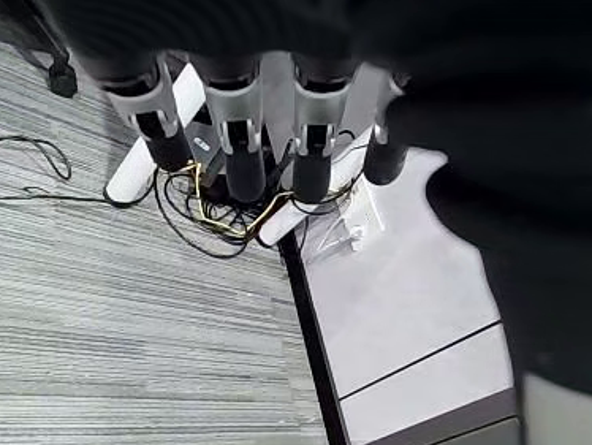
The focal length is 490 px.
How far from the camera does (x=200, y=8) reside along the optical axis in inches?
2.78

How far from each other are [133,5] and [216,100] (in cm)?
6.9

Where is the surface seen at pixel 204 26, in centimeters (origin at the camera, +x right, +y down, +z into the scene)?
(-1.4, -2.9, 7.4)

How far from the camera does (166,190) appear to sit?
3.318 ft

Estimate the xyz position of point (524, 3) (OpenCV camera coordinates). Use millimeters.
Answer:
(22, -21, 50)

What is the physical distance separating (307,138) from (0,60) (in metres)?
0.987

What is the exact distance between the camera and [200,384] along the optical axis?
0.807 m

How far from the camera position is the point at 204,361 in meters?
0.839

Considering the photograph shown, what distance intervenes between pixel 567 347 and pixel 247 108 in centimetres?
10.1

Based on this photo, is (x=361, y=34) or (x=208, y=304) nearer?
(x=361, y=34)

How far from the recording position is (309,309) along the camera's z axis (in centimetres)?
103.0

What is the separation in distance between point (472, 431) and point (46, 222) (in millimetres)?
720

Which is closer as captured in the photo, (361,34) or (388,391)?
(361,34)

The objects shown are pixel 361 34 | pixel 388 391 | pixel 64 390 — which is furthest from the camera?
pixel 388 391

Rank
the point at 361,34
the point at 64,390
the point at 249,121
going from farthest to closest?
the point at 64,390
the point at 249,121
the point at 361,34

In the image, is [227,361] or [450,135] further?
[227,361]

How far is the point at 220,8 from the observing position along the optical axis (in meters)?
0.071

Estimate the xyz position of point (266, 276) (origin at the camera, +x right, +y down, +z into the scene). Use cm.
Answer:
(-6.7, 12.2, 107.4)

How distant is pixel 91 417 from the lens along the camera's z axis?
659mm

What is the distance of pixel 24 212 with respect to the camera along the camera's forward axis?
0.773 metres

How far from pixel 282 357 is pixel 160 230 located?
0.349m

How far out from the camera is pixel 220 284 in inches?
37.99

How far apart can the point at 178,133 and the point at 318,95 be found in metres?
0.047
